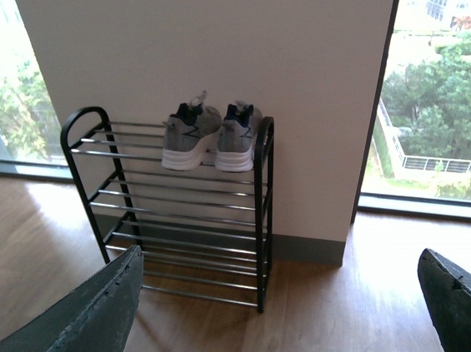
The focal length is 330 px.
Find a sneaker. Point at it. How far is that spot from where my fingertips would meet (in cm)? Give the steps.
Where the fingertips would meet: at (279, 257), depth ≈ 10.0 cm
Sneaker: at (191, 133), depth ≈ 67.7 cm
Forward = object depth - fingertip depth = 67.7 - 10.0 = 57.7 cm
Right of the fingertips ≈ -13.5 cm
Down from the fingertips ≈ -12.3 cm
Straight-line distance = √(forward² + right² + down²) = √(57.7² + (-13.5)² + (-12.3)²) = 60.5 cm
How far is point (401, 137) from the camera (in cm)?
122.1
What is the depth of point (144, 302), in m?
0.982
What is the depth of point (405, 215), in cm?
128.8
